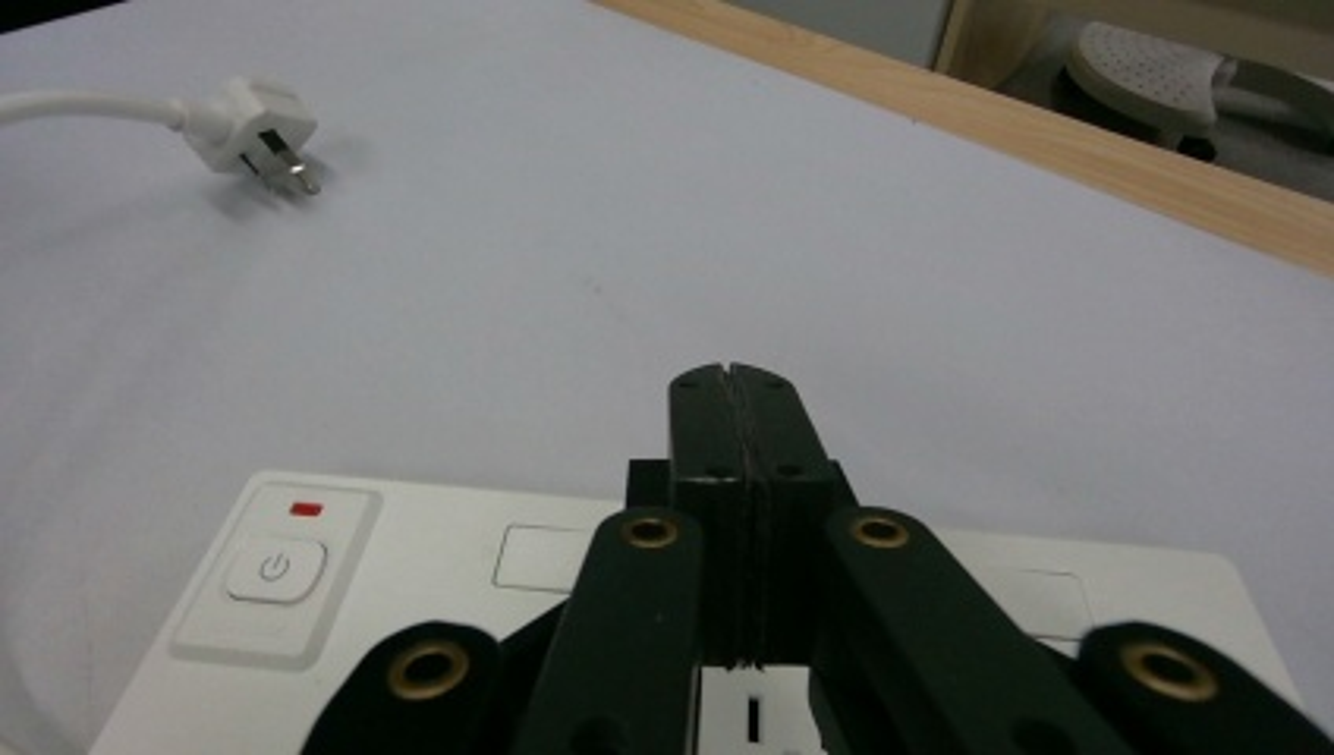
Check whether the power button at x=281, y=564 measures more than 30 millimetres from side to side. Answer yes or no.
no
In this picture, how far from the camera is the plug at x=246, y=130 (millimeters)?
Somewhere near 238 millimetres.
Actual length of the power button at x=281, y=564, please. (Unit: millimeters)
About 18 millimetres, I think.
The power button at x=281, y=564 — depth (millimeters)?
It's about 136 millimetres away.
